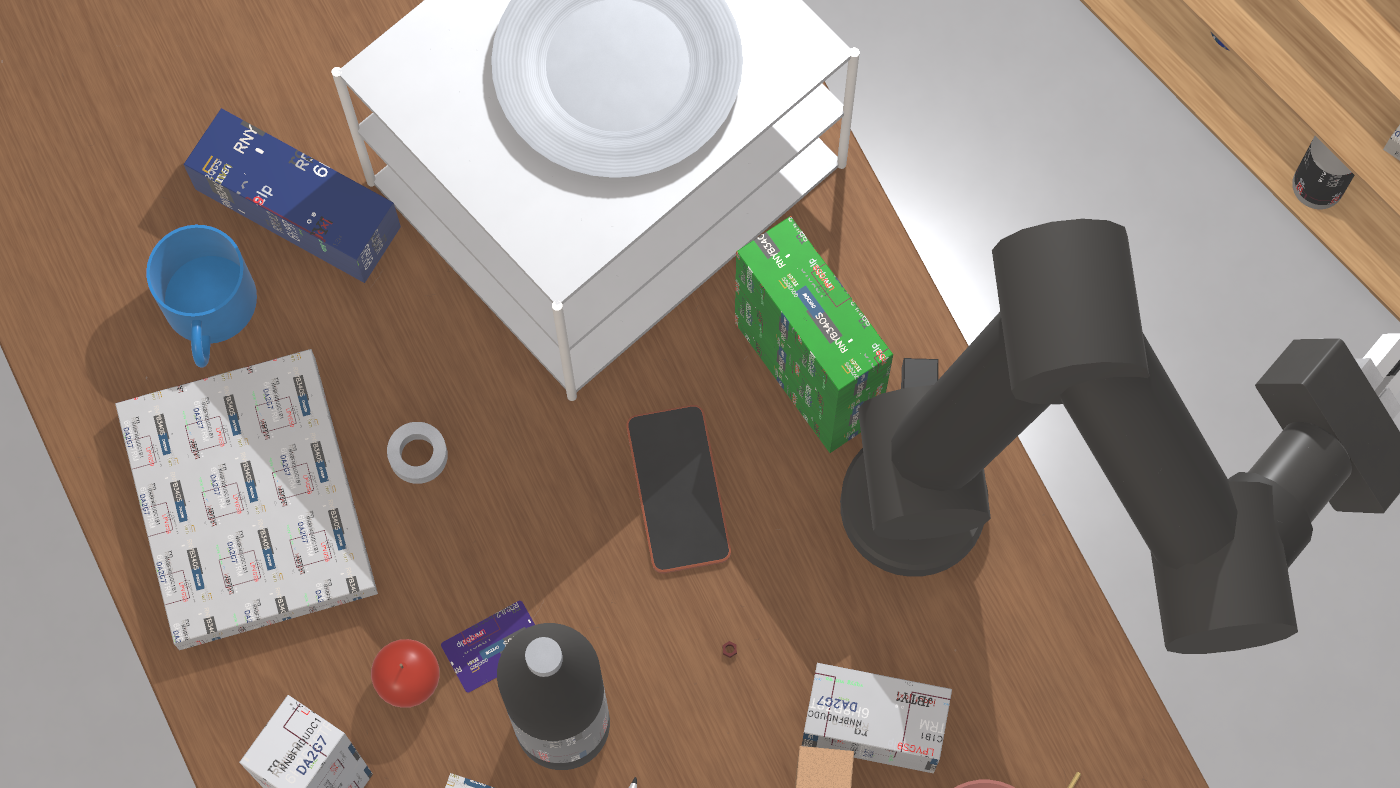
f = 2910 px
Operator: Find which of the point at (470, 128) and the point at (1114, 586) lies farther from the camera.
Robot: That's the point at (1114, 586).
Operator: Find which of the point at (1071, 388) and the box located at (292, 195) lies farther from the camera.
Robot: That's the box located at (292, 195).
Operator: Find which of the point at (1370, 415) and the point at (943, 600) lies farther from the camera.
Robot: That's the point at (943, 600).
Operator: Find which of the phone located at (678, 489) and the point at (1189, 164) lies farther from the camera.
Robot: That's the point at (1189, 164).
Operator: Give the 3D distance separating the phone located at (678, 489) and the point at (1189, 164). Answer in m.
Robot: I'd say 1.09 metres.
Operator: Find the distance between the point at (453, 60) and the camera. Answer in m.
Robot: I'd estimate 2.58 metres.
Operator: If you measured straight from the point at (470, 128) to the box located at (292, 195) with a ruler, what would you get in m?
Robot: My estimate is 0.28 metres.
